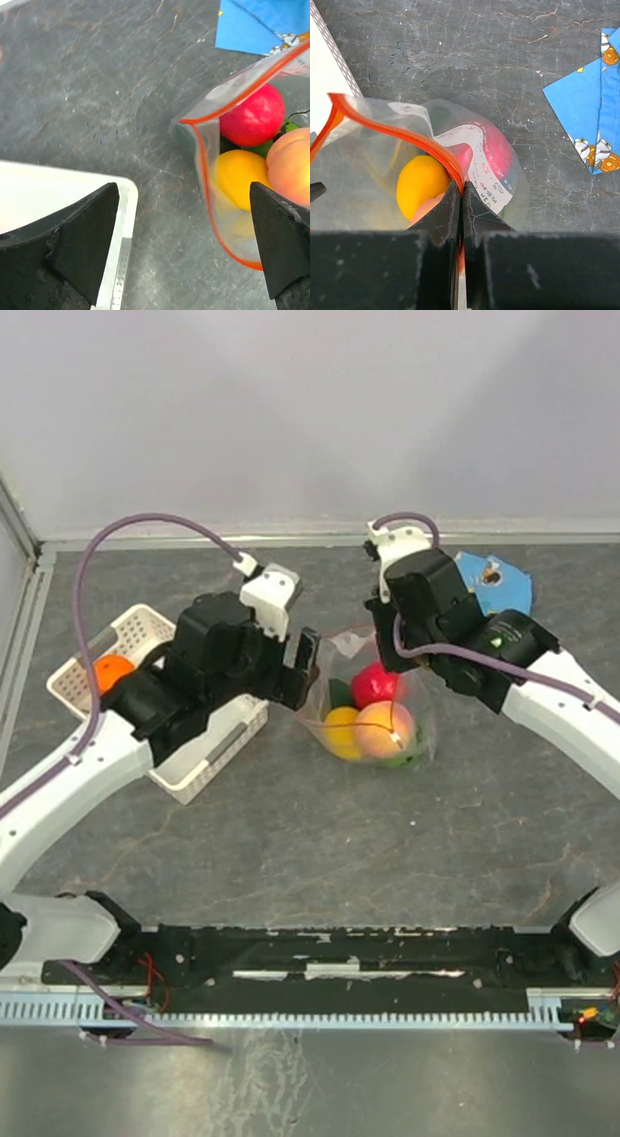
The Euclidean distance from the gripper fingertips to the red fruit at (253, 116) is 6 inches.
